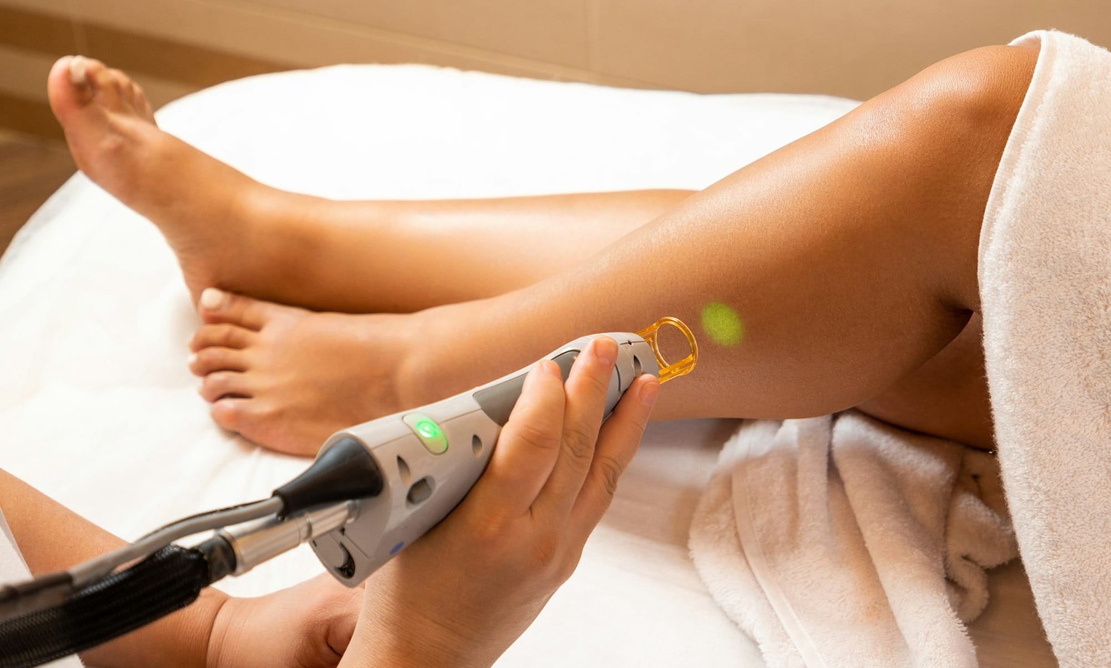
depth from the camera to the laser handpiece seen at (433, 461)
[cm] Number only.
69.1

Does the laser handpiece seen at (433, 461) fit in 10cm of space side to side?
Yes.

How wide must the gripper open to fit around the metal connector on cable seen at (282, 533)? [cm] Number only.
1.6

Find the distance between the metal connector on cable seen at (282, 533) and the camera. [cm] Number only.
64.0

